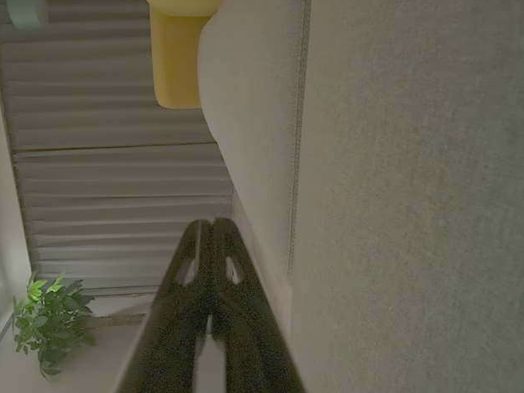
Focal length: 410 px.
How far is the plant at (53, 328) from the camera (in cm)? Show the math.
Physical span ≈ 74.7 cm
Opposite edges: (52, 283), (55, 374)
Span in the image = √((55 - 52)² + (374 - 283)²) = 91 px
Distance = focal length × physical span / span in the image = 410 × 74.7 / 91 = 336.6 cm
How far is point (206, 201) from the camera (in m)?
4.064
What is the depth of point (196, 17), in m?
2.614
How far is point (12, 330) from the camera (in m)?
3.957
